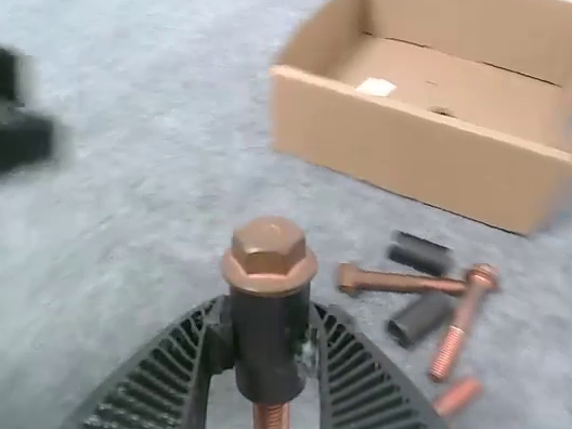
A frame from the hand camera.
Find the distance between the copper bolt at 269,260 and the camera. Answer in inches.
4.1 inches
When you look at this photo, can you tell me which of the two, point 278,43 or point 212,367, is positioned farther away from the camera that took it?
point 278,43
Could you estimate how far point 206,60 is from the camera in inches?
16.9 inches
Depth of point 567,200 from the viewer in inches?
13.3 inches
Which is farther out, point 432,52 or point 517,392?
point 432,52
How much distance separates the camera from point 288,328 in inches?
4.4 inches
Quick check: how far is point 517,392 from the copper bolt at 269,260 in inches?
8.3 inches
